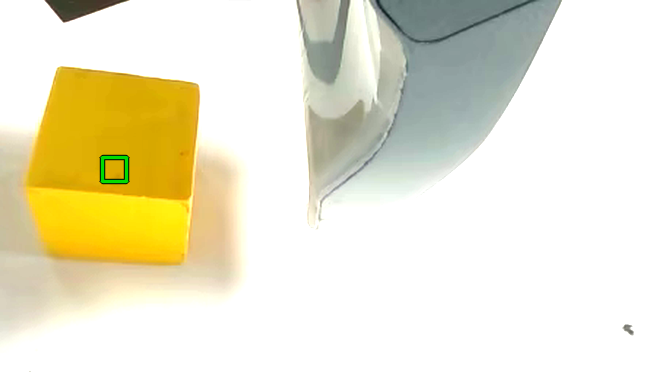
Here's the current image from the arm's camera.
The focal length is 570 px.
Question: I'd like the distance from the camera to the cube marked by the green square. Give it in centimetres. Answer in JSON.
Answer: {"estimate_cm": 14.4}

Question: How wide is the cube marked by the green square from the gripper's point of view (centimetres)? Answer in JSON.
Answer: {"estimate_cm": 4.1}

